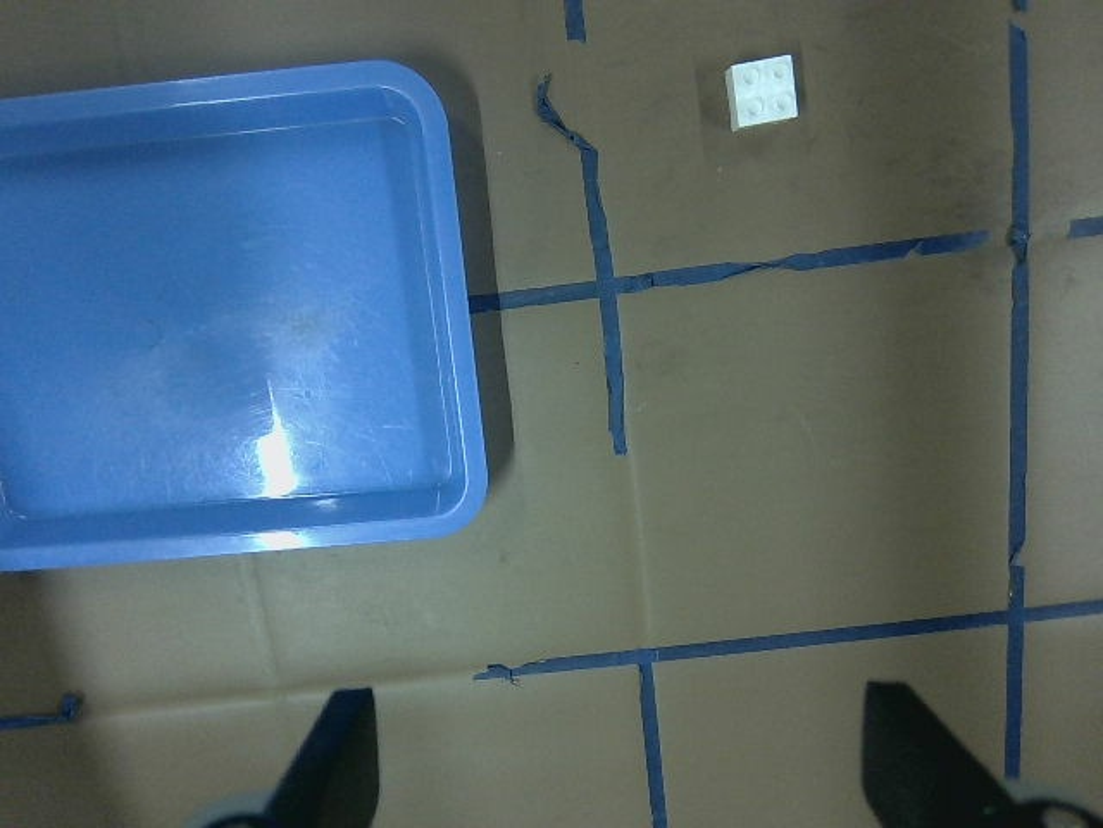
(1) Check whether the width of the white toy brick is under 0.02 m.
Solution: No
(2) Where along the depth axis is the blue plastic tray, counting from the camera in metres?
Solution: 0.474 m
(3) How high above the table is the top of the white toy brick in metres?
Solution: 0.023 m
